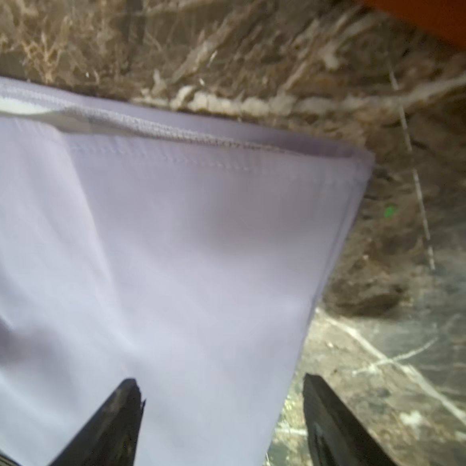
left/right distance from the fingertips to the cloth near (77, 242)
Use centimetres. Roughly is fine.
Something like 7 centimetres left.
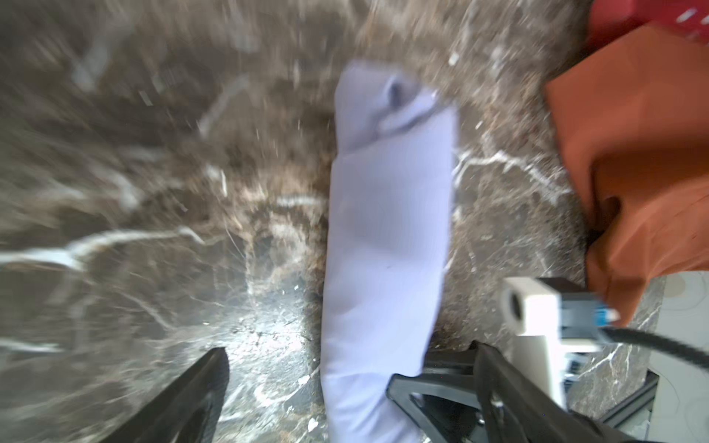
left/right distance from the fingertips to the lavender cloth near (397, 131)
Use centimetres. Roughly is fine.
Something like 2 centimetres right.
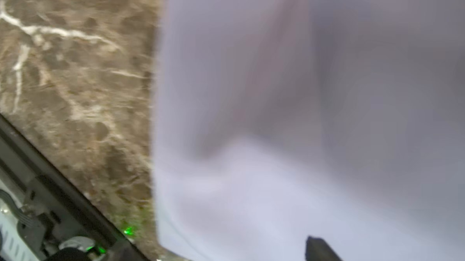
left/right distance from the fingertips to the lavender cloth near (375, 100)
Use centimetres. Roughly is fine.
Something like 8 centimetres right.
